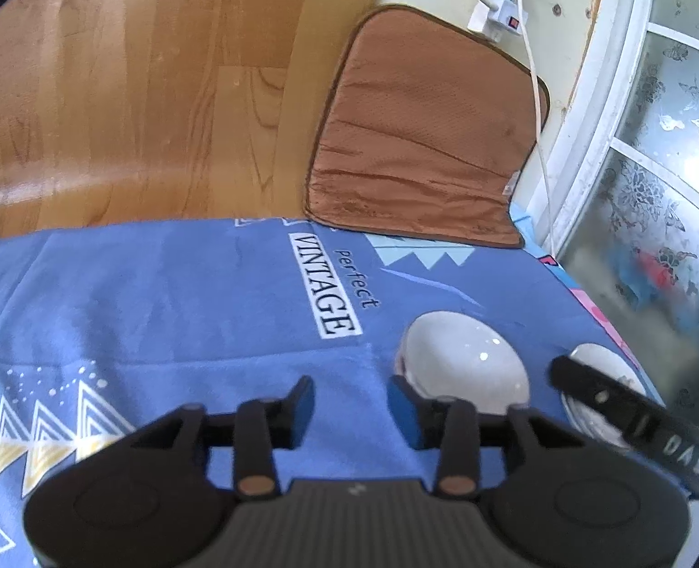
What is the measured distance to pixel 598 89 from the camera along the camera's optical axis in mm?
434

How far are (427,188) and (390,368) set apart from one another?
355 mm

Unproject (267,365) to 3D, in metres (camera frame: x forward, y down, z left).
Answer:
(0.241, 0.060, 0.061)

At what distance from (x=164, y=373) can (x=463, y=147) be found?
510 mm

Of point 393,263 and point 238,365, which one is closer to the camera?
point 238,365

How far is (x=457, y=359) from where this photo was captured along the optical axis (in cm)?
23.0

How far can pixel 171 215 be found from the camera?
41.0cm

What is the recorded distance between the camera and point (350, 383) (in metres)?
0.243

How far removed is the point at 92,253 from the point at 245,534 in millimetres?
391

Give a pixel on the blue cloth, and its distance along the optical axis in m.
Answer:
[166, 302], 0.273 m

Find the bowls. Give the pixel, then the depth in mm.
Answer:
(467, 356), 231 mm

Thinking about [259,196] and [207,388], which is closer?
[207,388]

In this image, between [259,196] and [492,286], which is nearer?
[492,286]

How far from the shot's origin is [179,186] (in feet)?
1.366

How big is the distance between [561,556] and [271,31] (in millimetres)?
489

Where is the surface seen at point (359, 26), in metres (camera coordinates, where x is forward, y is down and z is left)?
(0.343, -0.331, -0.011)

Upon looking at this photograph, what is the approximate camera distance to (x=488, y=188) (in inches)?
22.24

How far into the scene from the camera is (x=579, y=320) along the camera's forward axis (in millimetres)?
377

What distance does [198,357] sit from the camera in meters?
0.233
